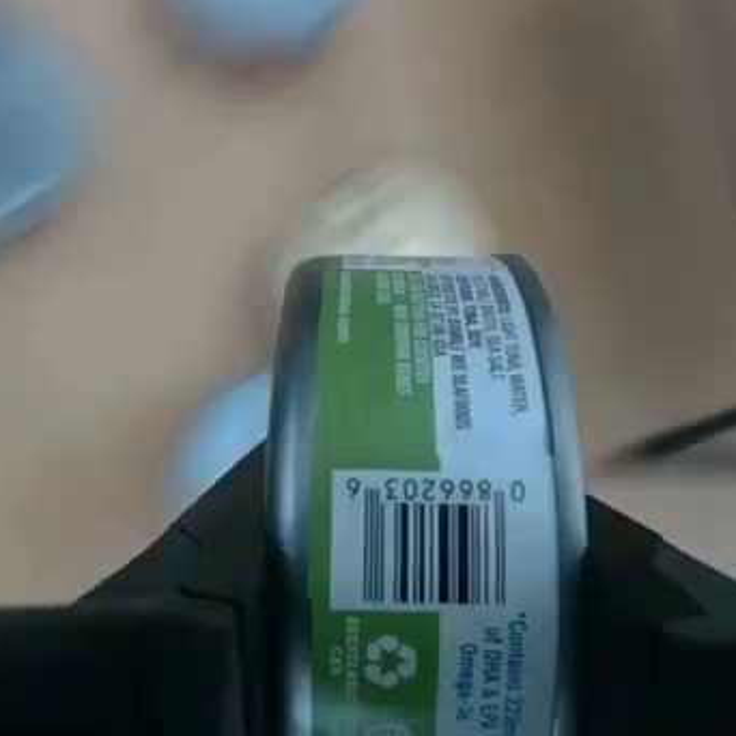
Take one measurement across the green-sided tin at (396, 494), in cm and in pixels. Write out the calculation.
Physical span ~ 3.3 cm
Endpoints: (267, 494), (582, 494)
Apparent span = 582 - 267 = 315 px
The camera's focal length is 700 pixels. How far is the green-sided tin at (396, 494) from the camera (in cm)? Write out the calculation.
Depth = focal length * physical span / apparent span = 700 * 3.3 / 315 = 7.3 cm
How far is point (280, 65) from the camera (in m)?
0.34
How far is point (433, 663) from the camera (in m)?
0.07
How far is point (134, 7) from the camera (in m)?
0.32
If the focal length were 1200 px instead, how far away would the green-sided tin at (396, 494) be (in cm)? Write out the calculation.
Depth = focal length * physical span / apparent span = 1200 * 3.3 / 315 = 12.6 cm
